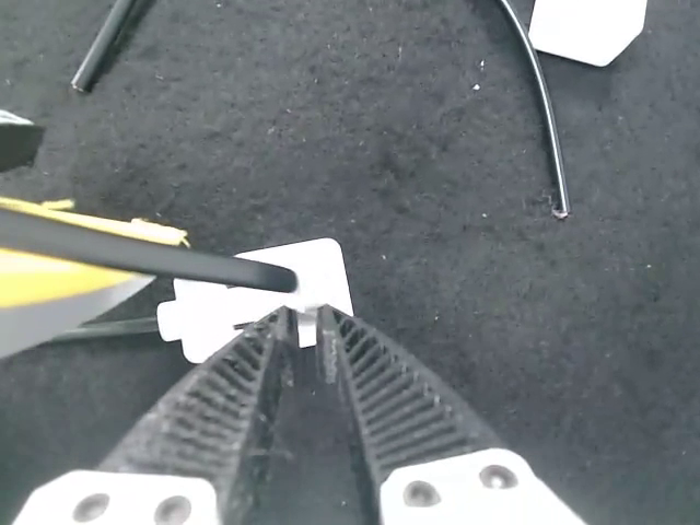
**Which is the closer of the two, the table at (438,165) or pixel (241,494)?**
Pixel (241,494) is closest.

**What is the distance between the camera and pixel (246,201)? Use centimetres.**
16.2 cm, roughly.

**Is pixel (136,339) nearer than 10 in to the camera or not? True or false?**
true

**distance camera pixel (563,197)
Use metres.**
I'd estimate 0.166 m.

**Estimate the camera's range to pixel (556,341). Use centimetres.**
The camera is 16.4 cm from pixel (556,341).

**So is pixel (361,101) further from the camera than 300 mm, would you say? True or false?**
false

